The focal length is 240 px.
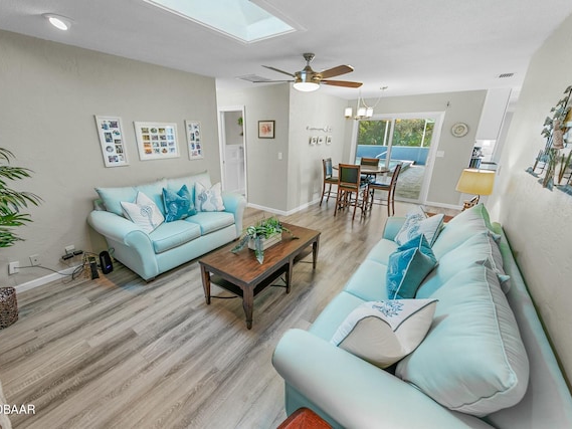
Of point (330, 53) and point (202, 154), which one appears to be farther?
point (202, 154)

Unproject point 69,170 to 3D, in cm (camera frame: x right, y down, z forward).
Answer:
(-224, -46, 237)

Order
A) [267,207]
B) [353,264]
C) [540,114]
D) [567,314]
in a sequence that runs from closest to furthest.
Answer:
[567,314], [540,114], [353,264], [267,207]

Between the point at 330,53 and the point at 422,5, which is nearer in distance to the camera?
the point at 422,5

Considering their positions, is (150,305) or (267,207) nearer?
(150,305)

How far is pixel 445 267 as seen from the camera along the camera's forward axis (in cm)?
139

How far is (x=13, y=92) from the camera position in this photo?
6.45 feet

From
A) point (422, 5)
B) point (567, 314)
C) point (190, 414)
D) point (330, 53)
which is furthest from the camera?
point (330, 53)

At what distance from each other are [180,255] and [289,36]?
2.36 meters

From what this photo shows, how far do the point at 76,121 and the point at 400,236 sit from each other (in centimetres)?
340

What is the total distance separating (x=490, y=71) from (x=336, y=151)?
3.12 m

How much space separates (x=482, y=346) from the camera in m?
0.75

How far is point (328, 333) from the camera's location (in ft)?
4.33

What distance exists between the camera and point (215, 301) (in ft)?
7.25

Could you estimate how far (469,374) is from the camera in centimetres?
71

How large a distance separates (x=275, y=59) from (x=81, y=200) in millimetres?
2626

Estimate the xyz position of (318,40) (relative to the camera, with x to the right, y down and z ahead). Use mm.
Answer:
(275, -1536, 2135)

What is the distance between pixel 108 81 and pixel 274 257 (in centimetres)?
261

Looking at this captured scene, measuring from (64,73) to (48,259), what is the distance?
185 cm

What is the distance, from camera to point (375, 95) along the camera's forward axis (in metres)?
5.25

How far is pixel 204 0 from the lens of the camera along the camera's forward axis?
1855 mm

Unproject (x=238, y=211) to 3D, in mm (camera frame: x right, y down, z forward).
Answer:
(-658, -42, 3247)

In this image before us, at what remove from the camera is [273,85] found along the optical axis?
4.09m
